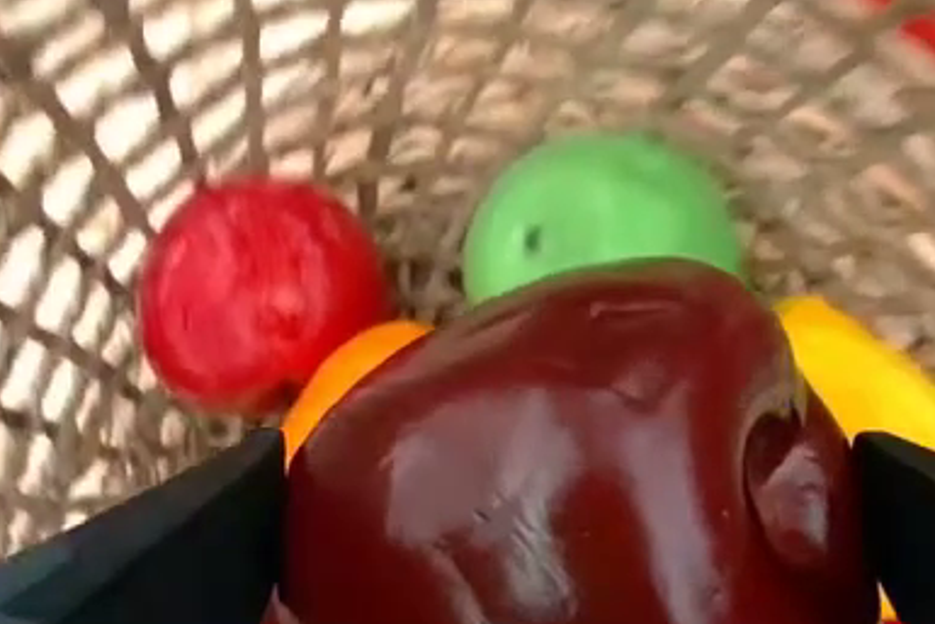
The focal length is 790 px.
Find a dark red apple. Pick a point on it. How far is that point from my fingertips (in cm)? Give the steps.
Where the fingertips would meet: pixel (581, 459), depth ≈ 10.9 cm
Dark red apple: pixel (579, 586), depth ≈ 7.6 cm
Forward = object depth - fingertip depth = 7.6 - 10.9 = -3.3 cm
Right of the fingertips ≈ -0.3 cm
Down from the fingertips ≈ 0.7 cm
Distance = √(forward² + right² + down²) = √((-3.3)² + (-0.3)² + 0.7²) = 3.4 cm
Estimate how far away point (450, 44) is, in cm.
24.3
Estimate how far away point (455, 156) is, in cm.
28.9
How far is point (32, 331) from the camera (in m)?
0.23
